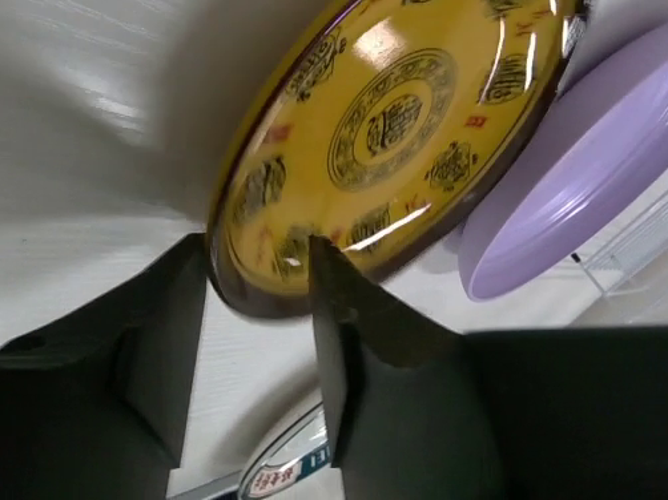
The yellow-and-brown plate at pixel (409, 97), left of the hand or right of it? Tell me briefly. Pretty sure it's right.
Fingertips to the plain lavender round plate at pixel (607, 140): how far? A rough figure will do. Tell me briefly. About 10 inches from the plain lavender round plate at pixel (607, 140).
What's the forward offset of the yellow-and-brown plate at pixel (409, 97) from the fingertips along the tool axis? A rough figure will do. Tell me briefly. Roughly 2 inches.
